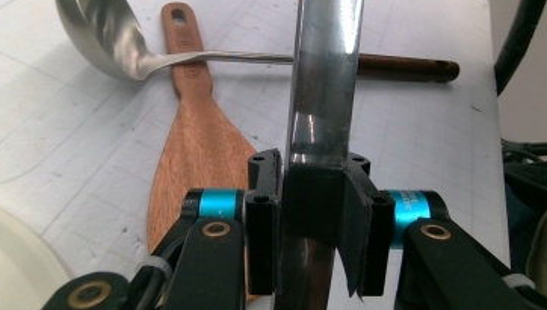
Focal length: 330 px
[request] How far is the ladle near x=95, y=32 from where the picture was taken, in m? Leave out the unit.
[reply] 0.164
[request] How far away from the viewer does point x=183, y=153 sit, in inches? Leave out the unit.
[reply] 7.3
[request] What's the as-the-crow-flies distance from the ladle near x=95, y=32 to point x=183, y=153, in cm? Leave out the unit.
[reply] 7.4
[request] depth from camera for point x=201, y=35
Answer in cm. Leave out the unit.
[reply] 25.3
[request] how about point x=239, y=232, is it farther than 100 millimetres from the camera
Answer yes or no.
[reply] no
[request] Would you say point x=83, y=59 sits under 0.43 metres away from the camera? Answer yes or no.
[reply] yes
